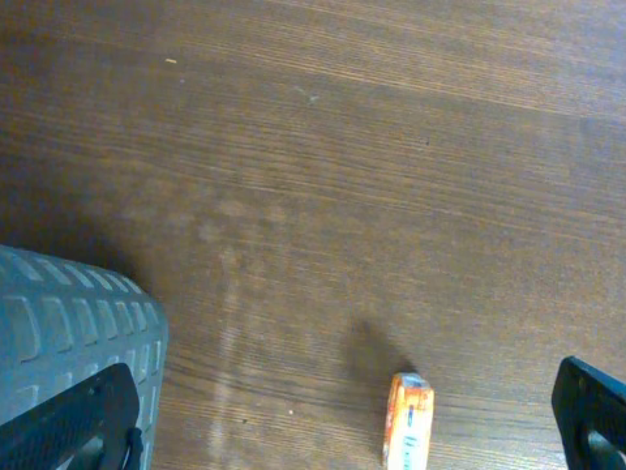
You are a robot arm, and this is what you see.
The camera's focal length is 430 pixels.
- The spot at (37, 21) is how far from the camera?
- 0.389 meters.
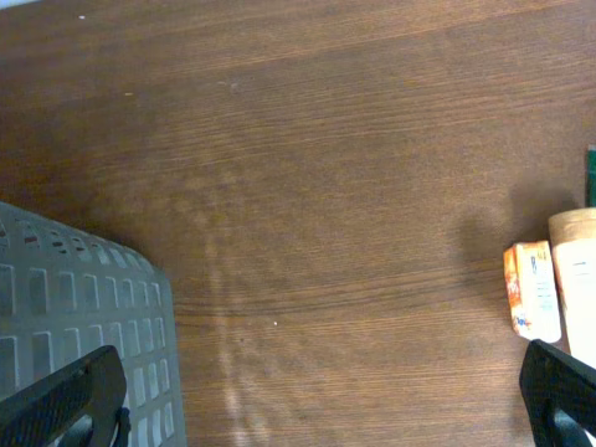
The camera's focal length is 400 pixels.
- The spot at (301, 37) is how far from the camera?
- 0.435 meters.
